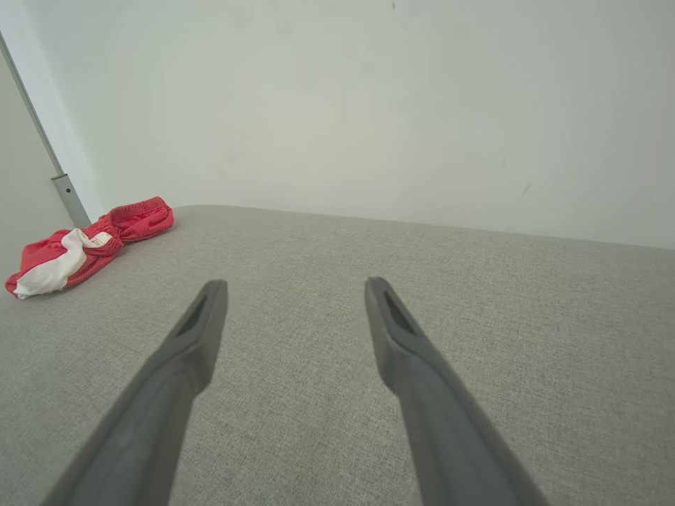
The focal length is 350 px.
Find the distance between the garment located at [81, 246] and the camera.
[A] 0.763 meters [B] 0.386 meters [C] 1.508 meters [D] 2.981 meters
[B] 0.386 meters

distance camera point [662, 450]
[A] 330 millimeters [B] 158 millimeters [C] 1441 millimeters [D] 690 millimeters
[B] 158 millimeters

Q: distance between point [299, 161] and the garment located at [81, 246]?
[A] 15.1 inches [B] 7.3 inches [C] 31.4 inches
[A] 15.1 inches

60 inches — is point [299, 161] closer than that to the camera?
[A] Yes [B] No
[A] Yes

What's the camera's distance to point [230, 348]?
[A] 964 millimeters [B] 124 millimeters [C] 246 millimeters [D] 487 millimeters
[C] 246 millimeters

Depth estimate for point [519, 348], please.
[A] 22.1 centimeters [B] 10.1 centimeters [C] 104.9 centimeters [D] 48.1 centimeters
[A] 22.1 centimeters

